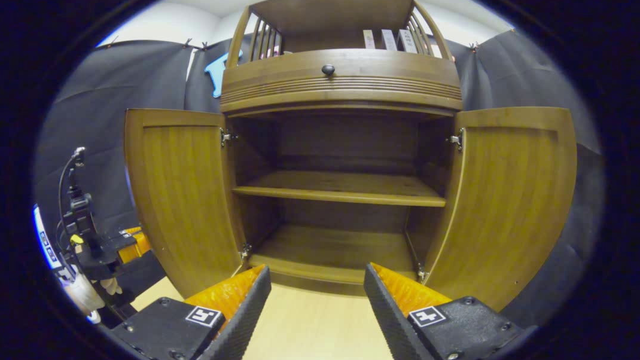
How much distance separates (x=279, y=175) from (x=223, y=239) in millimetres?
322

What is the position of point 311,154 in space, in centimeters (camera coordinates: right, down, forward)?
(-3.3, -12.1, 79.2)

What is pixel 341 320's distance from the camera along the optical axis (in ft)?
1.36

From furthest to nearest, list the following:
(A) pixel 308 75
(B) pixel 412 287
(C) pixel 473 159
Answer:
(A) pixel 308 75
(C) pixel 473 159
(B) pixel 412 287

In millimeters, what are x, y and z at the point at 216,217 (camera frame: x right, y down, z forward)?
(-284, 113, 459)

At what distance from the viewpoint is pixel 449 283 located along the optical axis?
29.9 centimetres

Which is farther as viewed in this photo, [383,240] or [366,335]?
[383,240]

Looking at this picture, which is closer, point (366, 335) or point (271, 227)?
point (366, 335)

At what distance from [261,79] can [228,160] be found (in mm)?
269

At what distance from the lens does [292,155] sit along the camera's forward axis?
0.81m

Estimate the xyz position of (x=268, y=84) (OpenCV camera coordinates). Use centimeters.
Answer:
(-12.3, -27.2, 40.8)

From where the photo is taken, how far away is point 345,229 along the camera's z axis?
2.830ft

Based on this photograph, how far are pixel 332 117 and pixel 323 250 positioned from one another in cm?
59.7

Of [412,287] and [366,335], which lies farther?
[366,335]

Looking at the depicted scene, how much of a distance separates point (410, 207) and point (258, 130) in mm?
710

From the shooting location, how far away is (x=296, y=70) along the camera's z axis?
0.39 metres

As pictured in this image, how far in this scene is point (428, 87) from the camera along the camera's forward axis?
0.32 metres

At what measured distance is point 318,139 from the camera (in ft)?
2.54

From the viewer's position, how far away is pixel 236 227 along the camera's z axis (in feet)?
1.80

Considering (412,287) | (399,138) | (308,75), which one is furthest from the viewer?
(399,138)

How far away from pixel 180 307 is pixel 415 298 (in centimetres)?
13.1

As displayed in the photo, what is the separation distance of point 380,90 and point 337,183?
0.32 metres

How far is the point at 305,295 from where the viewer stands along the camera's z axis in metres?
0.53
